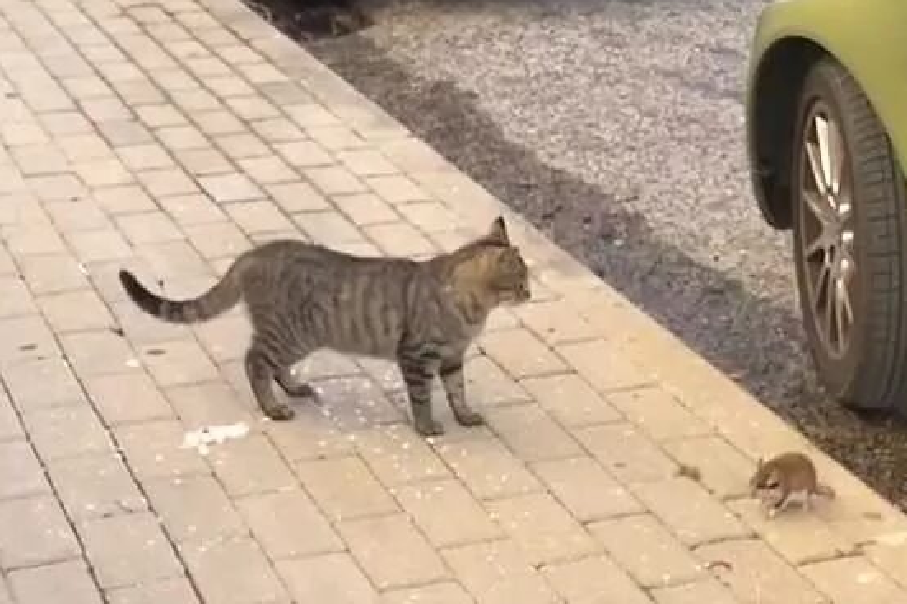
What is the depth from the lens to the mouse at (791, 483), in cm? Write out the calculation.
Opposite edges: (751, 493), (817, 469)
True span parallel to the image plane ≈ 15.0 cm
Apparent span = √((817 - 751)² + (493 - 469)²) = 70 px
Focal length ≈ 2190 px
Distance from the camera = focal length × true span / apparent span = 2190 × 15.0 / 70 = 469.3 cm
